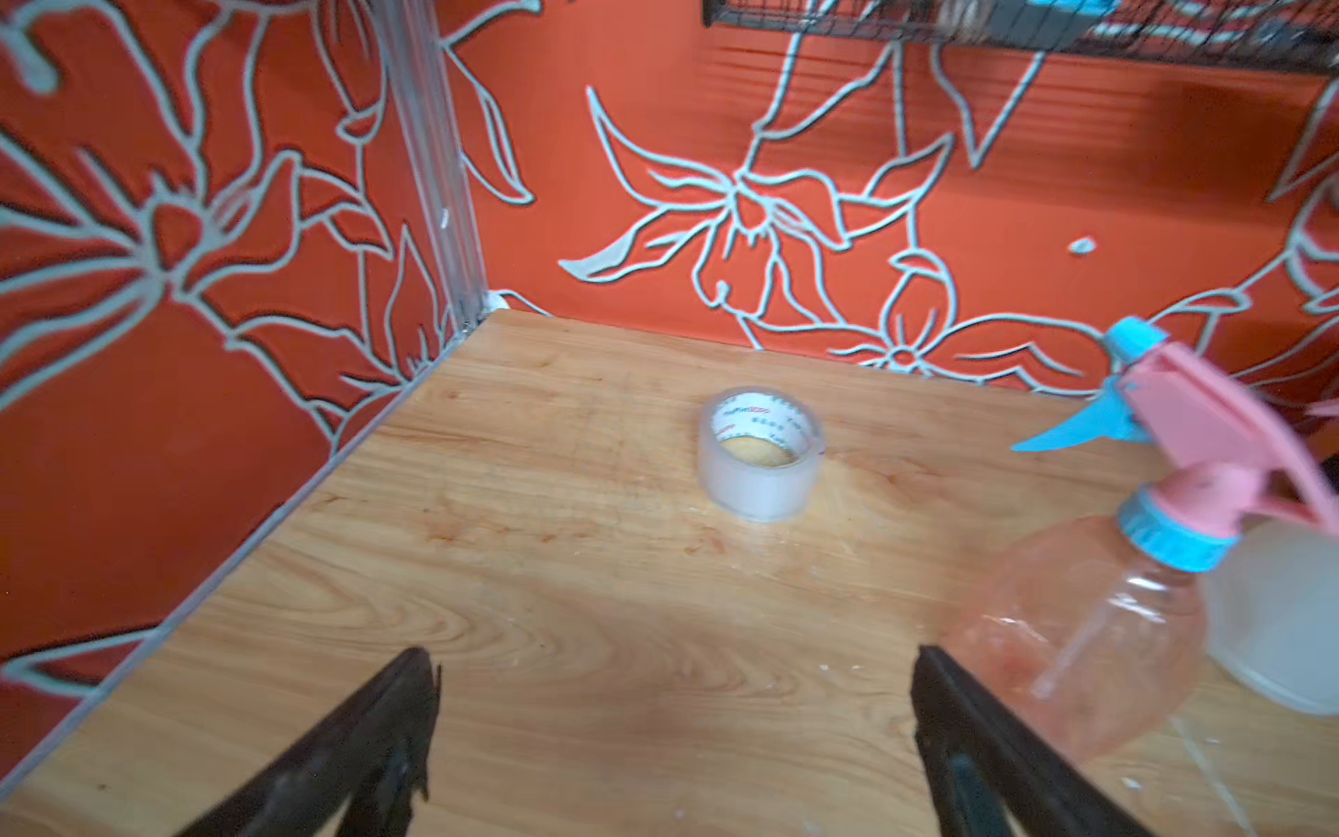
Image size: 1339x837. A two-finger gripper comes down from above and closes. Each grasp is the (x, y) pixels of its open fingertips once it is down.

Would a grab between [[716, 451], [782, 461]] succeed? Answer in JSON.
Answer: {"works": false, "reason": "too_narrow"}

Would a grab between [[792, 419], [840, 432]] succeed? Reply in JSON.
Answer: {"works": false, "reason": "finger_hits_object"}

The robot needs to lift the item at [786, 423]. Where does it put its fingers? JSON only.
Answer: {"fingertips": [[675, 446], [739, 449]]}

